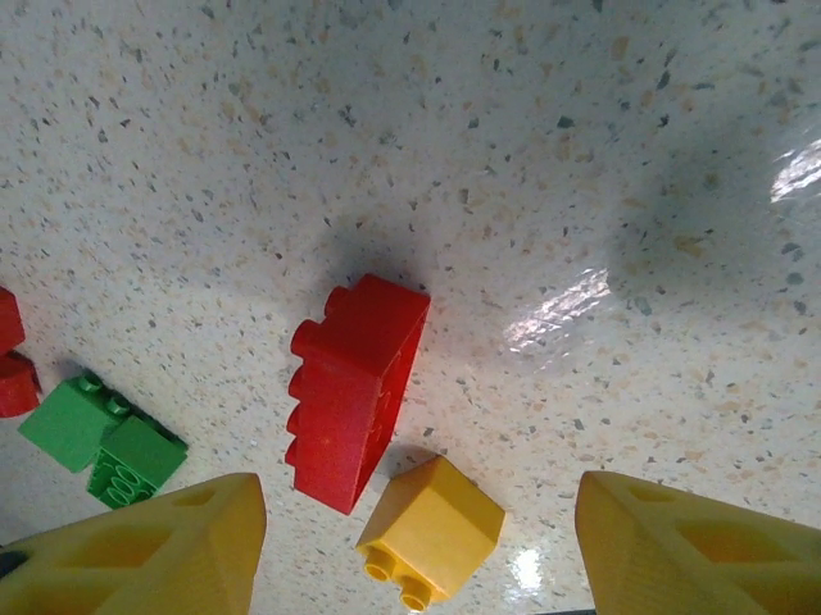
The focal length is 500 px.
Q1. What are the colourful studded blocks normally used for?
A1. Building things in play

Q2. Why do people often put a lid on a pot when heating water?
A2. A lid keeps the heat in, so the water boils sooner.

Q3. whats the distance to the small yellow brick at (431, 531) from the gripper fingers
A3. The straight-line distance between the gripper tips and the small yellow brick at (431, 531) is 7.3 centimetres.

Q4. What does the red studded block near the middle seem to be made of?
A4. It seems to be made of plastic.

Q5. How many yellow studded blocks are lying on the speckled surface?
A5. There is one yellow block on the surface.

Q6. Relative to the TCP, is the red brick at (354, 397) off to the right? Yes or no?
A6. no

